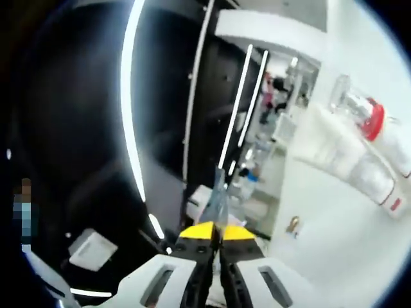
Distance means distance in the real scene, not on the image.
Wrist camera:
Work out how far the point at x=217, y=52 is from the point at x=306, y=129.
3.21 m
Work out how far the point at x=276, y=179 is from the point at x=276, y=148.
0.64 m
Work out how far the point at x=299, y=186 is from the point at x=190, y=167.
3.58 m
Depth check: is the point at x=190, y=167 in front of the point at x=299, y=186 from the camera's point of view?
no
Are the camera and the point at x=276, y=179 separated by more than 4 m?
no
